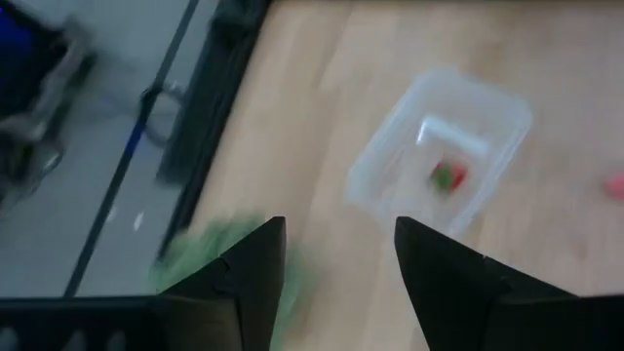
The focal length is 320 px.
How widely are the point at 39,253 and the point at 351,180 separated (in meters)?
1.932

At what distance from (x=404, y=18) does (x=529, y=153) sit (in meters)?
0.240

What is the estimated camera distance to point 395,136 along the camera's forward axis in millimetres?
363

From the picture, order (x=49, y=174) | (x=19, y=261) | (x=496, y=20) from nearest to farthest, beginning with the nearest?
(x=496, y=20) → (x=19, y=261) → (x=49, y=174)

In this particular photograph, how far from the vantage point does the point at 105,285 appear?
4.698 feet

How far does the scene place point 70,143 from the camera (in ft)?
5.747

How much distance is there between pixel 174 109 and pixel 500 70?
1.492 m

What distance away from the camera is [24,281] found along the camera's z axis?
1.570 meters

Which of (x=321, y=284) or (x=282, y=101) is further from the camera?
(x=282, y=101)

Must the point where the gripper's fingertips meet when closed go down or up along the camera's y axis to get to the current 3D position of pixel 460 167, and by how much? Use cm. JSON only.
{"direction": "up", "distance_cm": 3.1}

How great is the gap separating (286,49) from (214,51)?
123 millimetres

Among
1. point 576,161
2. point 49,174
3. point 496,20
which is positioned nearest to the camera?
point 576,161

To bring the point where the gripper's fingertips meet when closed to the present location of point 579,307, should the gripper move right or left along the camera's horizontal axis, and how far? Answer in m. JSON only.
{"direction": "right", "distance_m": 0.024}

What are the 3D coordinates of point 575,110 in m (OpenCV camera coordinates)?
(0.282, -0.073, 0.336)

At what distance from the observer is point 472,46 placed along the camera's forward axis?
0.390 m

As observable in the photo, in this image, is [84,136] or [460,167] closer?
[460,167]

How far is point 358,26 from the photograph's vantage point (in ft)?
1.459

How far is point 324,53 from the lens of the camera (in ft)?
1.467

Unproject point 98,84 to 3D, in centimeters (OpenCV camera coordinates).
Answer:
(-126.2, -55.2, 182.8)

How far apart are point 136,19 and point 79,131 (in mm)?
754

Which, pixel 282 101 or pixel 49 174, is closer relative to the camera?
pixel 282 101

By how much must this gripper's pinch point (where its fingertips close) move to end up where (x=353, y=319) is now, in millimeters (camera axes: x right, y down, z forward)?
(32, 131, 227)

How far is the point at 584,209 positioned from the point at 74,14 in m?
2.805

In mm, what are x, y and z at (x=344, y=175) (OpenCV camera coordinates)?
(37, -3, 386)

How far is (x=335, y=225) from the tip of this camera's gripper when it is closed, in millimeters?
265

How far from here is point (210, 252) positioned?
26.2cm

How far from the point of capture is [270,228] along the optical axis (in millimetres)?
94
